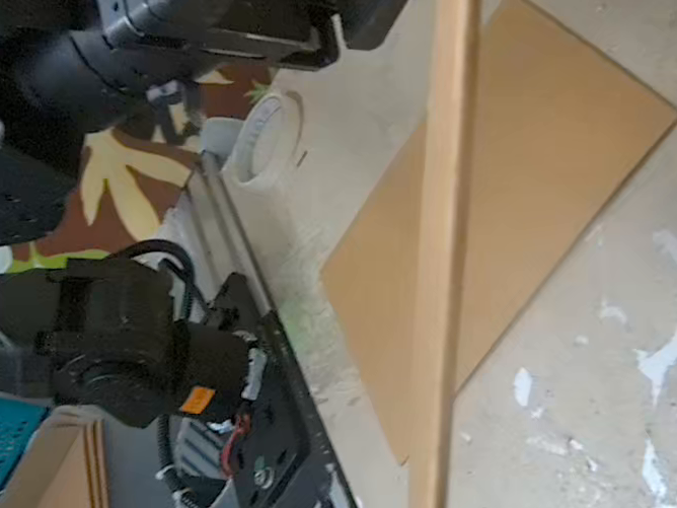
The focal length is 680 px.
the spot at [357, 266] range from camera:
49 cm.
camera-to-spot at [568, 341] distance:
33 cm.
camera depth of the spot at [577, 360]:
32 cm.
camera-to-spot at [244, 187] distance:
66 cm.
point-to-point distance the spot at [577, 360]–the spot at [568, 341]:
1 cm.
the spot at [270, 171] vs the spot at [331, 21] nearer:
The spot at [331, 21].
